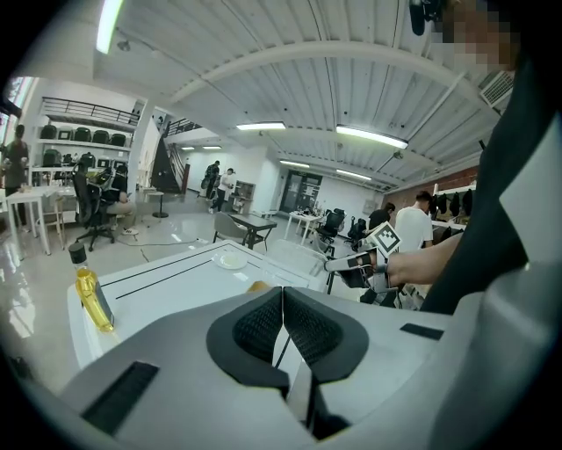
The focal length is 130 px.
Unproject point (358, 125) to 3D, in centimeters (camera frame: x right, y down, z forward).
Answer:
(162.4, -203.7, 217.5)

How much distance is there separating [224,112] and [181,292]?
4212mm

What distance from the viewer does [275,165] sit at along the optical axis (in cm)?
534.8

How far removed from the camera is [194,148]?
5328 millimetres

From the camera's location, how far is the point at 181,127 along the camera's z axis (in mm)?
4674

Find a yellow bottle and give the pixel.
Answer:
[92, 293]

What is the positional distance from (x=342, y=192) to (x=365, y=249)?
5469 mm

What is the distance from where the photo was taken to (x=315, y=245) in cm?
175.4

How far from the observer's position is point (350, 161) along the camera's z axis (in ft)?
13.720

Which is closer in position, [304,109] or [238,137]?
[304,109]

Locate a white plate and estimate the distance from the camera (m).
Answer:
(233, 259), 0.602 m

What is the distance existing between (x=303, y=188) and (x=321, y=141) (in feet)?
6.799

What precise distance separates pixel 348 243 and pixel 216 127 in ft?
21.565

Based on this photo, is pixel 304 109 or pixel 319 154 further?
pixel 319 154

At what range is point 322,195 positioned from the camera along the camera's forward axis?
5235 mm

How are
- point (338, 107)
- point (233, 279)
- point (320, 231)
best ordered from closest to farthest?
point (233, 279)
point (338, 107)
point (320, 231)

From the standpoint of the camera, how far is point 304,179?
5.246 metres

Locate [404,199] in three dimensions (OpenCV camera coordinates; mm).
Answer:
(4221, -810, 3550)

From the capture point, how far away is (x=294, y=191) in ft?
17.632
